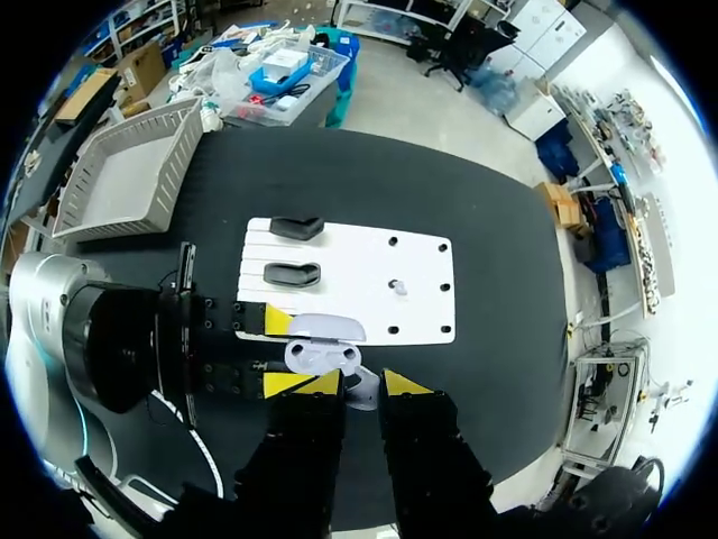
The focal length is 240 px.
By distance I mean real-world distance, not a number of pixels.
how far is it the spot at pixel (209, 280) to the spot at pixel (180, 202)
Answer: around 147 mm
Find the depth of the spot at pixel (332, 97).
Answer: around 601 mm
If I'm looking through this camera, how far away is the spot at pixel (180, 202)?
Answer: around 274 mm
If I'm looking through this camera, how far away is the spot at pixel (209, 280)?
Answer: around 268 mm
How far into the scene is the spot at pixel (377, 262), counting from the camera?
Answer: around 317 mm
